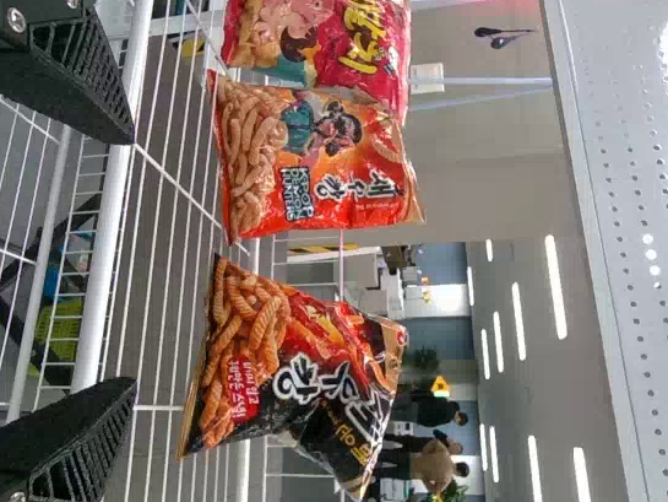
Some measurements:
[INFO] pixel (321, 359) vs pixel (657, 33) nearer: Pixel (321, 359).
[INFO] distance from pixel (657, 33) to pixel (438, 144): 1.127 m.
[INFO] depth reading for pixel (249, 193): 0.451 m.
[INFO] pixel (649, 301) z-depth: 0.457 m.
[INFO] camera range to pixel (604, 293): 0.460 m.
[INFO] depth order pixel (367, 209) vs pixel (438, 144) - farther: Pixel (438, 144).
